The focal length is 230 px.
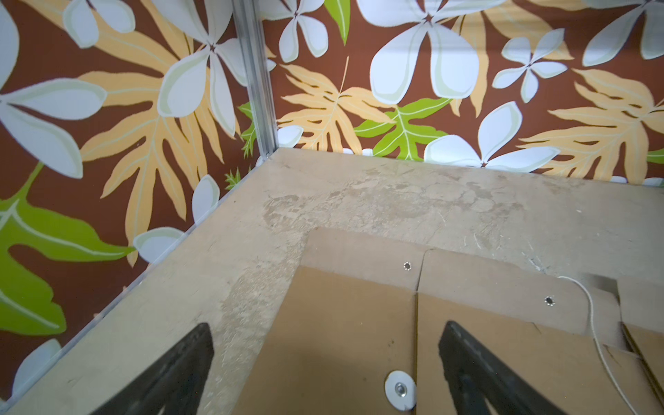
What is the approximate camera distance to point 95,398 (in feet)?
0.592

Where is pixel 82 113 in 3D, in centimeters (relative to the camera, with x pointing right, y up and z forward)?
(-25.1, 8.6, 23.6)

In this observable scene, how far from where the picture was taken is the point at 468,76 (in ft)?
1.332

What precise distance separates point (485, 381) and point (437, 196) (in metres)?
0.334

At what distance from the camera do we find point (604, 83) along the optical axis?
361 mm

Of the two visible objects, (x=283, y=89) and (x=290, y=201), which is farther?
(x=283, y=89)

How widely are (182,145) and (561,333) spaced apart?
49.0 centimetres

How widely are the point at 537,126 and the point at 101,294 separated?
69.9cm

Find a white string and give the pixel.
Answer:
(592,324)

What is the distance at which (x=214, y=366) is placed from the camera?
0.638 feet

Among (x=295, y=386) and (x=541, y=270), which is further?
(x=541, y=270)

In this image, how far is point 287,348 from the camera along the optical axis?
19.9cm

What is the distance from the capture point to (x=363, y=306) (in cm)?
22.6

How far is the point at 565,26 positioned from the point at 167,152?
23.80 inches

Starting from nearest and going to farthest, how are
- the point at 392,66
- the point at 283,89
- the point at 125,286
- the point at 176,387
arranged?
the point at 176,387 < the point at 125,286 < the point at 392,66 < the point at 283,89

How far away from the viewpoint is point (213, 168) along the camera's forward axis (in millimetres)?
426

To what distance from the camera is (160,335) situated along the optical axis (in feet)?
0.708

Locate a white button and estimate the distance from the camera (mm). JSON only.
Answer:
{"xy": [400, 389], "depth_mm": 173}

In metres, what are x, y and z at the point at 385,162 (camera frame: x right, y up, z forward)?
(0.111, 0.078, 0.466)
